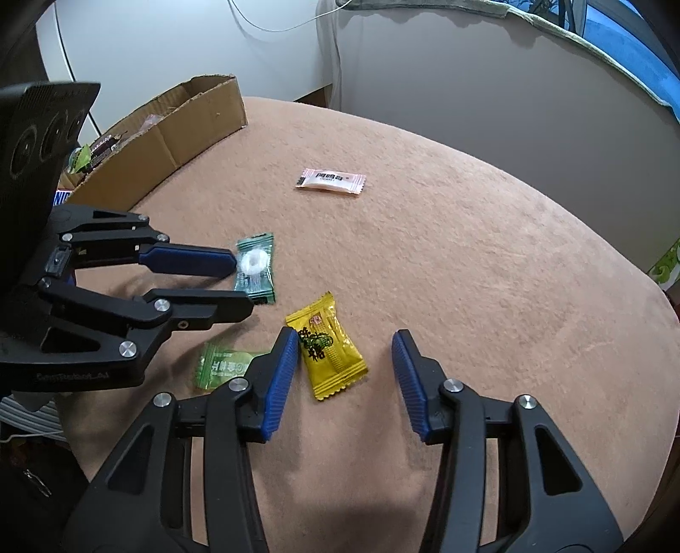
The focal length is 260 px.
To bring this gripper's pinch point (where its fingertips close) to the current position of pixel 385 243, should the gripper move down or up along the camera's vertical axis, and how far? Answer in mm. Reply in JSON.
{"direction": "up", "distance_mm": 52}

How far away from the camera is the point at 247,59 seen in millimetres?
407

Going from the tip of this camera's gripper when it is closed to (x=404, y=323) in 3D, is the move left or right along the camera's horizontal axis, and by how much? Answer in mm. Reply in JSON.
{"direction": "right", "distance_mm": 31}

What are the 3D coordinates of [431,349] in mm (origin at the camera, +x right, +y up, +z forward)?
(44, -40, 122)

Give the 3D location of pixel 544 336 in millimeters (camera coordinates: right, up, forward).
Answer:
(119, -40, 117)

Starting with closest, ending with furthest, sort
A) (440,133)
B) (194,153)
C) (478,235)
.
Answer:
(478,235), (194,153), (440,133)

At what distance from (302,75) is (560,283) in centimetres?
72.6

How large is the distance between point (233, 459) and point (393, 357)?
0.09 m

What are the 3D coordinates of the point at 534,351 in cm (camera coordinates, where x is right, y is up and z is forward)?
(10.8, -4.6, 11.4)

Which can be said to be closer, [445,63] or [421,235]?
[421,235]

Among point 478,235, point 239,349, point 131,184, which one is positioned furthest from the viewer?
point 131,184

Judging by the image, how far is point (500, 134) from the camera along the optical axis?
0.48 metres

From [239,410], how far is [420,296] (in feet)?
0.35

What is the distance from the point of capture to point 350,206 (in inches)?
6.91

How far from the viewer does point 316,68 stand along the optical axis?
1.886 feet

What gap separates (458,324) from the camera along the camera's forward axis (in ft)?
0.42

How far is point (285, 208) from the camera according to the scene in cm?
17.9

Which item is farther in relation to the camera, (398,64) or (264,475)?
(398,64)

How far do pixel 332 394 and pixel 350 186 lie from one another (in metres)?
0.14

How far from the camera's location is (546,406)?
0.10 metres

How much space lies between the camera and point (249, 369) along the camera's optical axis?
8.6 cm

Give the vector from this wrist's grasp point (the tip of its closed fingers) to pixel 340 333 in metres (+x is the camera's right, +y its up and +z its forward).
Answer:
(-0.002, 0.006, -0.007)

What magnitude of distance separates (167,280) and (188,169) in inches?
5.37

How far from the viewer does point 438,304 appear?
134mm

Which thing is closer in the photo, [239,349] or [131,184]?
[239,349]

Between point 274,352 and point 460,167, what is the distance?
200 millimetres

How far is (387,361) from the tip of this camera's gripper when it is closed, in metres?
0.02
